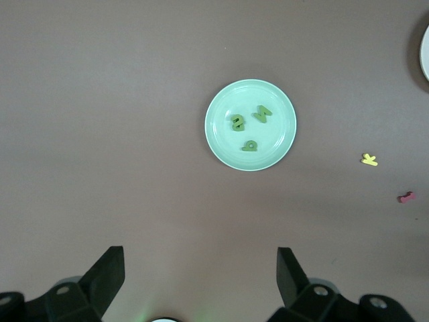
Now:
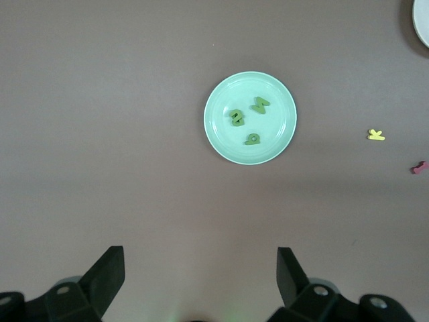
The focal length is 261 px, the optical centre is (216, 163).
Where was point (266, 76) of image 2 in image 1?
[272, 87]
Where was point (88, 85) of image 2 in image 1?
[96, 68]
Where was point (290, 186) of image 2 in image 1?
[280, 197]
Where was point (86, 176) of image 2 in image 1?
[79, 158]
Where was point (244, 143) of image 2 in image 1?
[241, 148]
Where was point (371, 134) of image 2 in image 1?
[364, 158]
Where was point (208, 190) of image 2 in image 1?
[199, 189]
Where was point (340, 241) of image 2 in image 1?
[321, 258]
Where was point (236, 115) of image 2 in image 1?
[237, 120]
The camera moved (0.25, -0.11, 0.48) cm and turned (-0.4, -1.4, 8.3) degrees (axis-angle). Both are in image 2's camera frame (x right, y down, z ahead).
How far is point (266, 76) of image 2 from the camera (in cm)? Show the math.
In image 1: (272, 87)
Lens distortion: small
Without the rotation = (272, 87) rotated by (0.4, 1.4, -8.3) degrees = (267, 77)
Shift in x = 267 - 266 = 1 px, too small to triangulate
Depth by eye ≈ 54.5 cm
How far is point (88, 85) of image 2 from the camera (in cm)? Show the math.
In image 1: (96, 68)
Lens distortion: small
Without the rotation = (96, 68) rotated by (0.4, 1.4, -8.3) degrees = (91, 85)
Shift in x = 91 - 88 = 3 px, too small to triangulate
Depth by eye ≈ 58.9 cm
